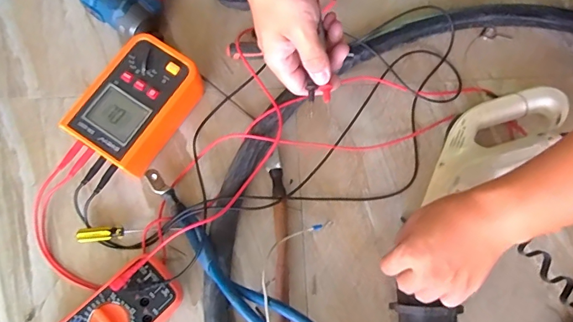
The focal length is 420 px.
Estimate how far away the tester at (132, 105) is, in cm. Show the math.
Opposite edges: (177, 49), (97, 153)
Physical size parallel to the image plane: about 16.8 cm
Size in pixels = sqrt((177 - 97)^2 + (153 - 49)^2) = 131 px
Distance from the camera = focal length * physical size / size in pixels = 420 * 16.8 / 131 = 53.9 cm
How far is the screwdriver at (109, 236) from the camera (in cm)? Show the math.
Opposite edges: (75, 236), (142, 230)
Physical size parallel to the image plane: about 8.3 cm
Size in pixels = sqrt((142 - 75)^2 + (236 - 230)^2) = 67 px
Distance from the camera = focal length * physical size / size in pixels = 420 * 8.3 / 67 = 52.0 cm
